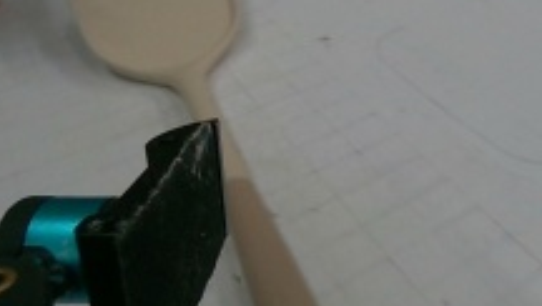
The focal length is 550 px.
Would you say the point at (380, 13) sits under 20 inches away from the camera?
1: No 2: Yes
2

distance camera the point at (222, 91)
1: 12.3 inches 2: 19.6 inches
1

Would you say the point at (76, 94) sits under 20 inches away from the camera?
1: Yes 2: No
1

how far between the point at (126, 164) and the point at (222, 91)
1: 1.4 inches 2: 9.6 inches 3: 2.7 inches 4: 5.0 inches
3

Where along the depth axis is the point at (121, 79), counting from the camera?
1: 28.1 inches 2: 60.3 inches 3: 13.1 inches
3

